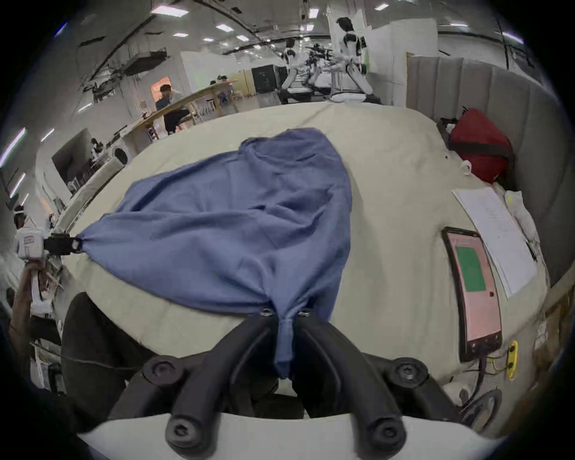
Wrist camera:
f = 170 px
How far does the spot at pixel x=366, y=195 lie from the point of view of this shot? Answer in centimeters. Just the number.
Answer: 22.4
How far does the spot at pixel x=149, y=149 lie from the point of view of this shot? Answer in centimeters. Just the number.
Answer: 89.4
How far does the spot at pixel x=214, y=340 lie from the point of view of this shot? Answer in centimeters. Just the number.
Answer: 14.0
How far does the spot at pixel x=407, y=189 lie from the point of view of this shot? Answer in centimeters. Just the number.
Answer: 22.2
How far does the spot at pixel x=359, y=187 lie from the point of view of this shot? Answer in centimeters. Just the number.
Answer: 23.6
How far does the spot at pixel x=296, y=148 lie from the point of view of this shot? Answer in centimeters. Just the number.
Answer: 31.8
